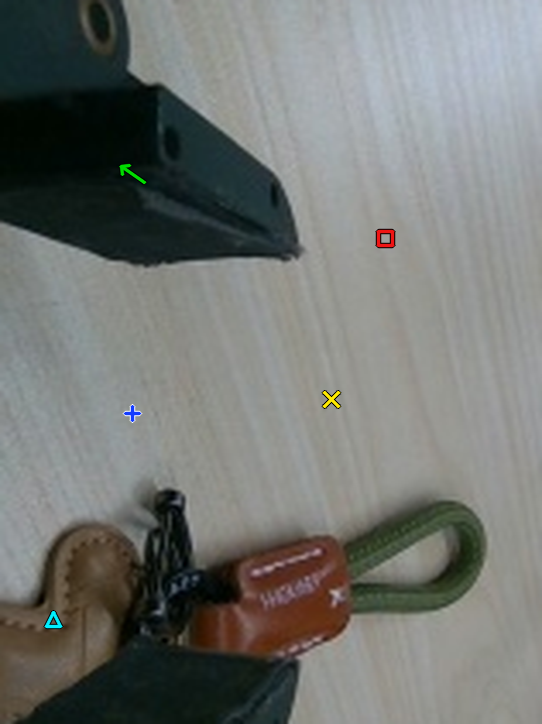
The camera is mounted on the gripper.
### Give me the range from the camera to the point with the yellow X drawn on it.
17.6cm

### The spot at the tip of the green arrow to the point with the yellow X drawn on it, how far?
11.4cm

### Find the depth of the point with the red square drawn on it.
18.5cm

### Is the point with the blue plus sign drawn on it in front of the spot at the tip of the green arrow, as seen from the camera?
no

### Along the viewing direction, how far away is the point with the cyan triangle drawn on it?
12.7cm

